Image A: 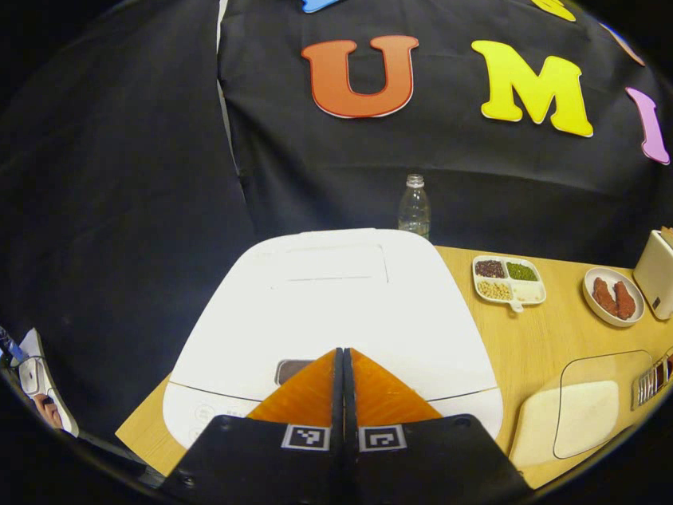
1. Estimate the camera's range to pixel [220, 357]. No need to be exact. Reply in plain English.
I'd say 7in.
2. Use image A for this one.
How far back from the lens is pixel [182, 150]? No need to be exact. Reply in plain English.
Roughly 22in from the viewpoint.
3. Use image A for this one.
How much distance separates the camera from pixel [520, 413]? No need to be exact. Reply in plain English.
About 7in from the camera.
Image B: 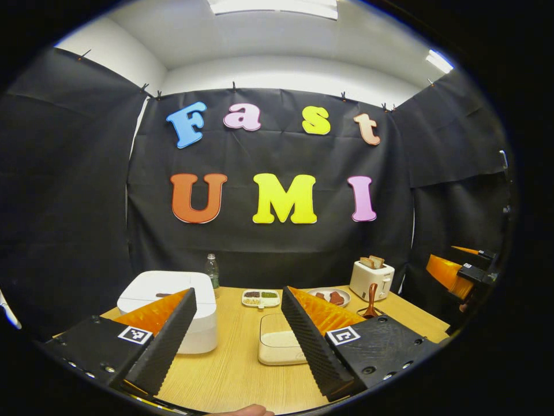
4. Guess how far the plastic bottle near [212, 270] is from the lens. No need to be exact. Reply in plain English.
Its depth is about 26in.
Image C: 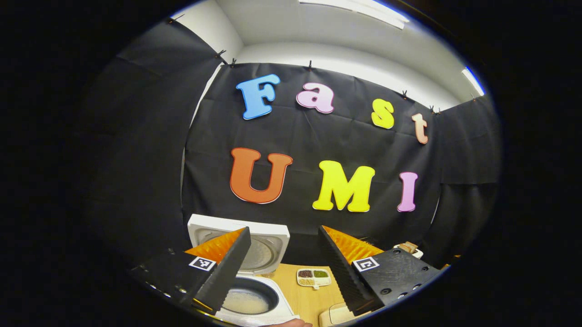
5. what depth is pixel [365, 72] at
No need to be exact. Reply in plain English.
Around 30in.
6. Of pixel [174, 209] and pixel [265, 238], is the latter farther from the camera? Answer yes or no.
No
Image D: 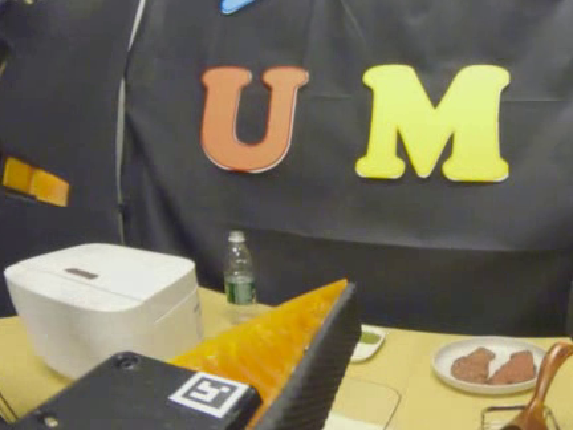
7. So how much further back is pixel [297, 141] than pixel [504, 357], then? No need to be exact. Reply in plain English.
About 16in further away.
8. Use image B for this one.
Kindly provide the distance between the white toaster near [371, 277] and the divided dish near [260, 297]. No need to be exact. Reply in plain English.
About 18in.
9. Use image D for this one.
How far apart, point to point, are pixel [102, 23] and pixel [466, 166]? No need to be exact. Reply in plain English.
That's roughly 44in.
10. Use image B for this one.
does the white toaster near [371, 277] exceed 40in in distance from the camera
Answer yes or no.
No
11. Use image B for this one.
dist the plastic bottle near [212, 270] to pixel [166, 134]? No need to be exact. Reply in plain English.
Estimated: 36in.
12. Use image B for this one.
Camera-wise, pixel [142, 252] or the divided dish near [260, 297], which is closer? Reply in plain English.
Going with the divided dish near [260, 297].
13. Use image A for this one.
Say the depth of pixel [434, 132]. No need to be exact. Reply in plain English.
I'd estimate 21in.
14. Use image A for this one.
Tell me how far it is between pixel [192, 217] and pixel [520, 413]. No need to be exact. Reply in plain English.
Roughly 34in.
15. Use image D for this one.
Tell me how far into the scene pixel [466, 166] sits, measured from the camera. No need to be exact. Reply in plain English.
It's roughly 35in from the lens.
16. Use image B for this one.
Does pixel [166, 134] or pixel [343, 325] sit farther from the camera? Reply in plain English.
Pixel [166, 134] is further.
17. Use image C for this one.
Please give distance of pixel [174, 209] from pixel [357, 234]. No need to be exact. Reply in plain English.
Around 41in, point to point.
